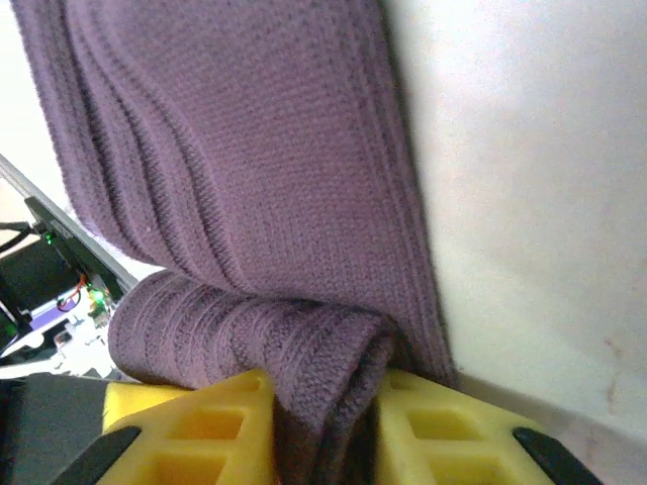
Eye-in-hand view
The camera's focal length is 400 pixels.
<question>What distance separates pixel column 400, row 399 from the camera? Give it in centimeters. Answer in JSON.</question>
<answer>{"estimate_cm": 7.3}</answer>
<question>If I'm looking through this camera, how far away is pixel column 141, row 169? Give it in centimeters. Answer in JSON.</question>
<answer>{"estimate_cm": 10.5}</answer>
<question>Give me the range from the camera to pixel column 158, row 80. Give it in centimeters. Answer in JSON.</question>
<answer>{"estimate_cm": 8.7}</answer>
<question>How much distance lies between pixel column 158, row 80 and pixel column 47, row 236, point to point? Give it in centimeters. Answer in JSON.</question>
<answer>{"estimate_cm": 39.0}</answer>
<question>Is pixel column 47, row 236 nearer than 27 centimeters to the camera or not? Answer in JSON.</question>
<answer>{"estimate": false}</answer>
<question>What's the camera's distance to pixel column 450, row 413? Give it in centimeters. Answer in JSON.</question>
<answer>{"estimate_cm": 7.1}</answer>
